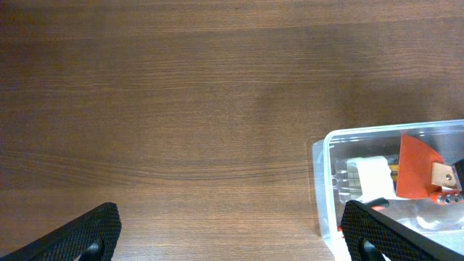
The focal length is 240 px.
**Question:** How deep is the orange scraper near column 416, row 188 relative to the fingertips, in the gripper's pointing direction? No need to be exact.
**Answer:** The forward offset of the orange scraper from the gripper's fingertips along the approach axis is 0.21 metres.

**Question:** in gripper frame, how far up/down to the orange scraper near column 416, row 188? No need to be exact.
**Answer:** The gripper's vertical error to the orange scraper near column 416, row 188, expressed in its own frame, is 0.16 metres down.

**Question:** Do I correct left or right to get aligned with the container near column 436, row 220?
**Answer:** Compared with the jaws, the container is off to the right.

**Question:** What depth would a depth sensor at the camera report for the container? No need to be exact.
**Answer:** Relative to the camera, the container sits at a depth of 0.38 metres.

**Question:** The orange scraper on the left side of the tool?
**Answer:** No

